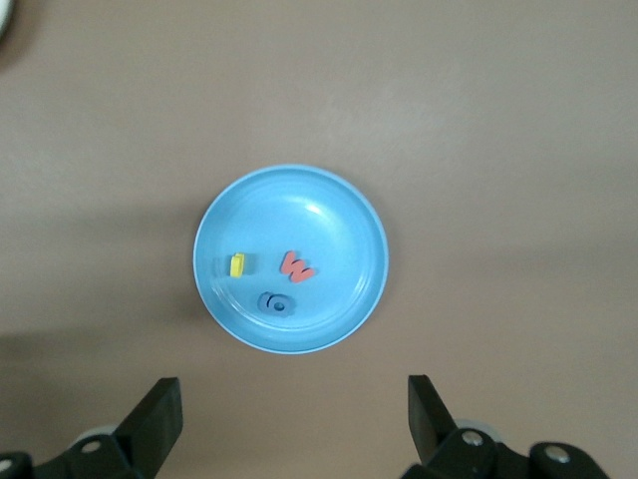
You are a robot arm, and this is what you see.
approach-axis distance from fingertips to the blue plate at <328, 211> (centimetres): 24.7
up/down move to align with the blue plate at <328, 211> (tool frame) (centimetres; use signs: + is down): -6.3
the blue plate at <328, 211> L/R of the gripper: right
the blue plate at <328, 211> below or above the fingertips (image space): above
